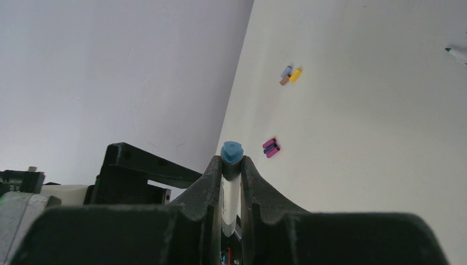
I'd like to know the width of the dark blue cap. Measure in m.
Maybe 0.012 m.
